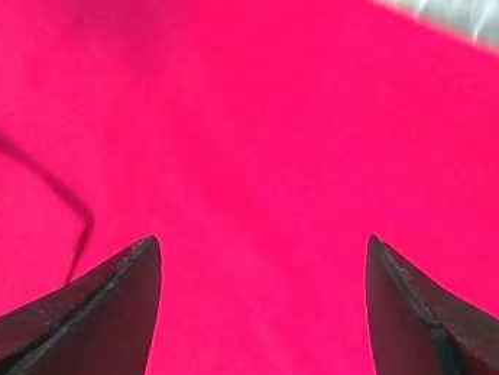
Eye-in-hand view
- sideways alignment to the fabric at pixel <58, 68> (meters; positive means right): -0.102
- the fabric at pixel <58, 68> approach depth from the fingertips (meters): 0.133
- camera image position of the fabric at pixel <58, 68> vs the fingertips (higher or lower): higher
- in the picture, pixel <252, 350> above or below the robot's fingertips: below
